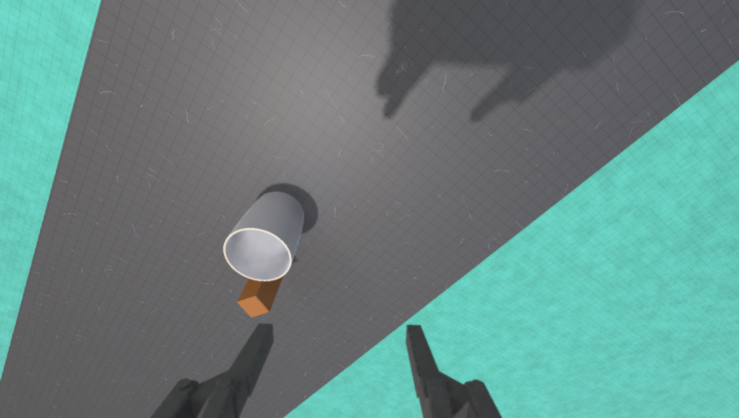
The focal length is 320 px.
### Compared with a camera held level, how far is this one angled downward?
approx. 59 degrees

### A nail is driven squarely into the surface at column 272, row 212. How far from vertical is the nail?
approx. 88 degrees

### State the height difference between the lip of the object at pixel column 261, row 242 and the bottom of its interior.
approx. 3 in

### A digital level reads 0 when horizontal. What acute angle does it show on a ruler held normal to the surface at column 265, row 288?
approx. 0 degrees

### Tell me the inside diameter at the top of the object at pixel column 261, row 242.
approx. 3 in

